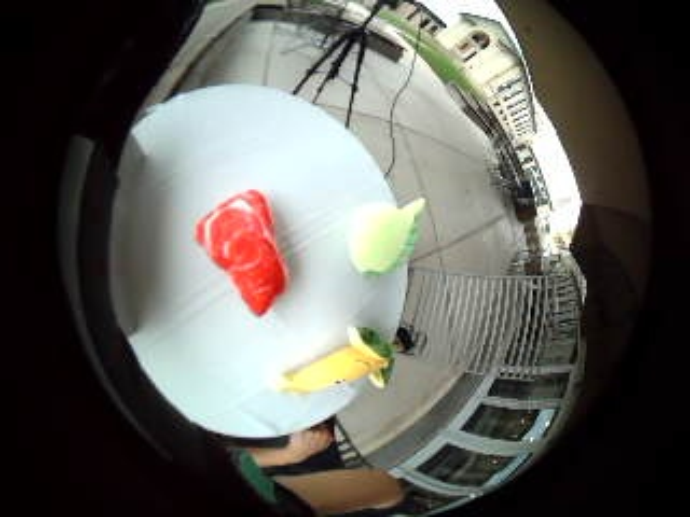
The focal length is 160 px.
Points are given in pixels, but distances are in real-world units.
spatial distance the spot at <305, 300> to the spot at <264, 143> = 0.30 m
dist the spot at <363, 291> to the spot at <432, 188> = 1.85 m
camera-to-spot at <307, 304> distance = 0.26 m
the spot at <249, 175> depth (from camera) = 0.23 m
range to the spot at <240, 138> = 0.23 m
depth at the spot at <363, 291> = 0.31 m
